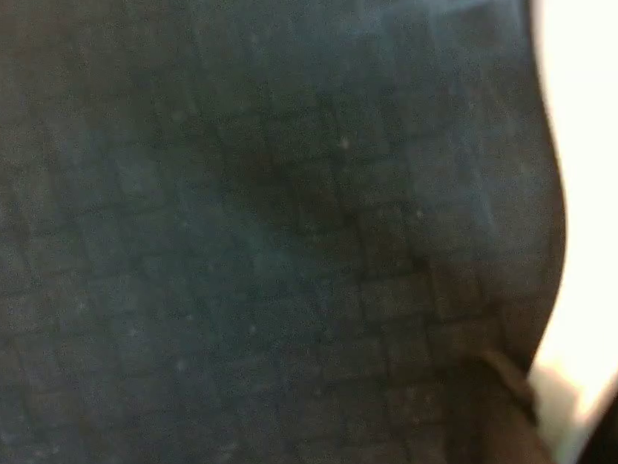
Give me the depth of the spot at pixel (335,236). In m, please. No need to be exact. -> 0.13 m
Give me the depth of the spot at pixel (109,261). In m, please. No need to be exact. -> 0.14 m
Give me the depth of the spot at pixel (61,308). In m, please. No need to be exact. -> 0.14 m
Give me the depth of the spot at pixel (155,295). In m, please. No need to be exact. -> 0.14 m
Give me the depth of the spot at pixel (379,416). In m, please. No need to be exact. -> 0.13 m
